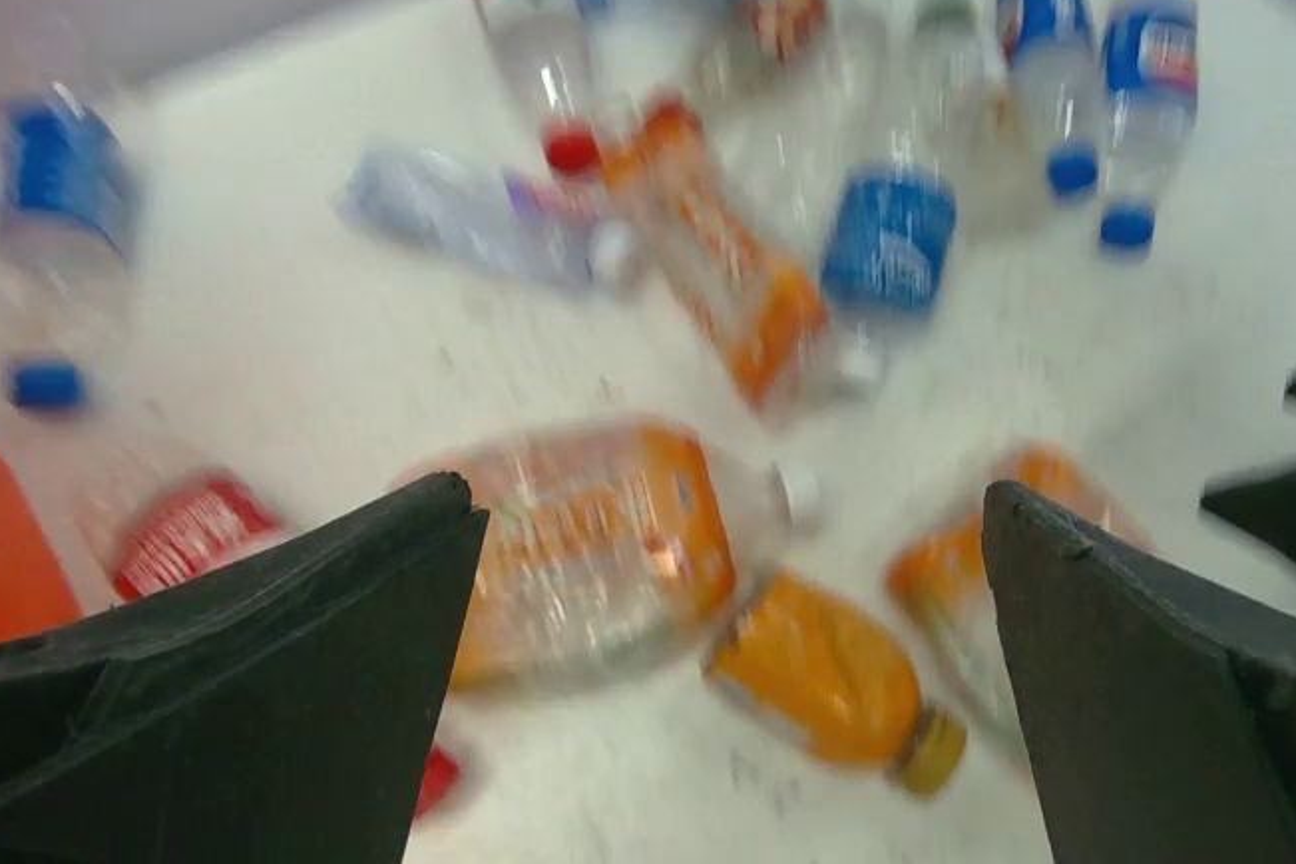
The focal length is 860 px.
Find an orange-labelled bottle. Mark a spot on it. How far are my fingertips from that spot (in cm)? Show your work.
Where the fingertips would meet: at (724, 495), depth ≈ 14.9 cm
Orange-labelled bottle: at (632, 516), depth ≈ 37.9 cm
Ahead = object depth - fingertip depth = 37.9 - 14.9 = 23.0 cm
Right of the fingertips ≈ -4.8 cm
Down from the fingertips ≈ 3.6 cm
Total distance = √(ahead² + right² + down²) = √(23.0² + (-4.8)² + 3.6²) = 23.8 cm
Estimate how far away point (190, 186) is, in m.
0.528
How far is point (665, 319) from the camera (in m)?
0.503
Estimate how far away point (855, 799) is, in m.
0.399
